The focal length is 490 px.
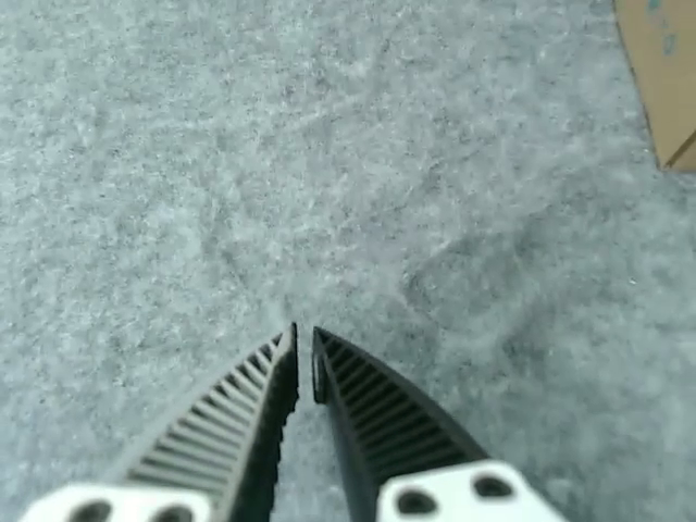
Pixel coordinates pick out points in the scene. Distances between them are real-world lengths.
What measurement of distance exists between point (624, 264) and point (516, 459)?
0.074 metres

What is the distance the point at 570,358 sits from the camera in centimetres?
15.6

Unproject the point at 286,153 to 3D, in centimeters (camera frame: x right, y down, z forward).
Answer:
(-2.4, -4.4, 19.1)

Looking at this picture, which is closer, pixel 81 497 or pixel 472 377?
pixel 81 497

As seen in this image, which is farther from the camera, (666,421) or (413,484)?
(666,421)

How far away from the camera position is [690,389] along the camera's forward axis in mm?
150

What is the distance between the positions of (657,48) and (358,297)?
136 millimetres

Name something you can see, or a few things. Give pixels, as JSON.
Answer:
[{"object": "cardboard box", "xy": [667, 77]}]

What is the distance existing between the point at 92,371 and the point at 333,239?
95 millimetres

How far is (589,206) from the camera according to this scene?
172 millimetres

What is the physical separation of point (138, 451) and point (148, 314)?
9.7cm

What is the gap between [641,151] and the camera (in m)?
0.176

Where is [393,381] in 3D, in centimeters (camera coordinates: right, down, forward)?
(1.0, 2.5, 10.7)

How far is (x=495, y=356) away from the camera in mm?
158

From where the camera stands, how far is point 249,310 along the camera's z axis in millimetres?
172

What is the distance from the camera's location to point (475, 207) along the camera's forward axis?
17.6cm

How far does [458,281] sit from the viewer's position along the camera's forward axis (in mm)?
168
